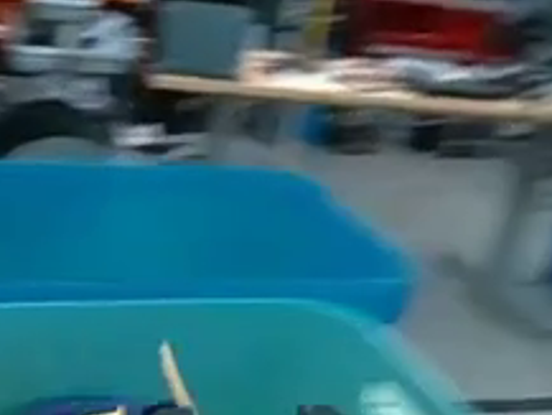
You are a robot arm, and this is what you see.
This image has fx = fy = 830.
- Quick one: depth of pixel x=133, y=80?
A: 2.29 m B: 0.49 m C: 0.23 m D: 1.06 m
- A
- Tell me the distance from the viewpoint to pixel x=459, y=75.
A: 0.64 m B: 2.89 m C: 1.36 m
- B
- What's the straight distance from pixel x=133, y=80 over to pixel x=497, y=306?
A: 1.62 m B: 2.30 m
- A
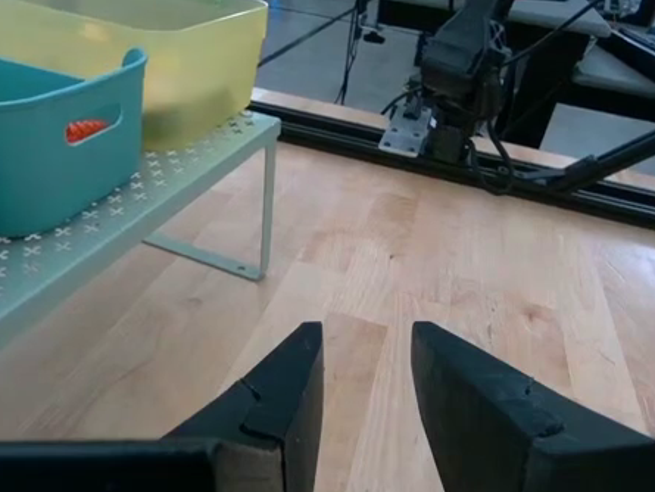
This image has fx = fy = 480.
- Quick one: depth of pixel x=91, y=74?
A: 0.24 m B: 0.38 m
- A
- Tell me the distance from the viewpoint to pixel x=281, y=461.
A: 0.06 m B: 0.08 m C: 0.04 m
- A
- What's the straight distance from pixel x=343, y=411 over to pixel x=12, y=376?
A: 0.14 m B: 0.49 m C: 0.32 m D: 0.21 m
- D
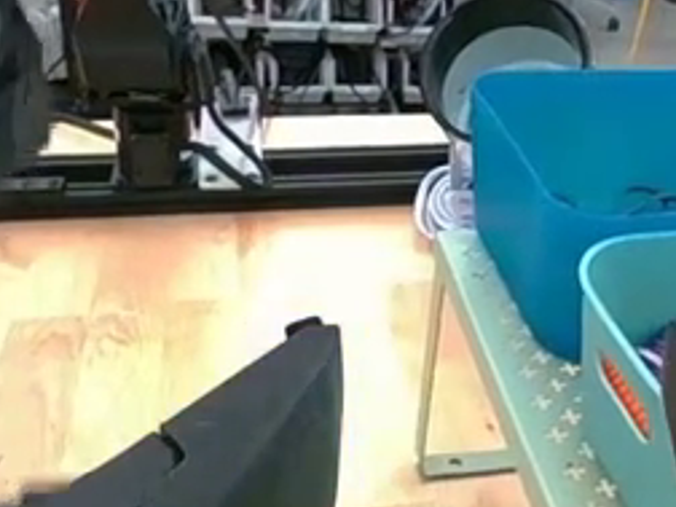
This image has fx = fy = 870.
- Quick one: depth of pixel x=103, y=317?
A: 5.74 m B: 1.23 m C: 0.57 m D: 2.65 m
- C
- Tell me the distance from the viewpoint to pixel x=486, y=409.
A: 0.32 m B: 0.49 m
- B
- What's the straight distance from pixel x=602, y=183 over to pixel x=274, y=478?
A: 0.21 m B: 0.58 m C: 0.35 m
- C
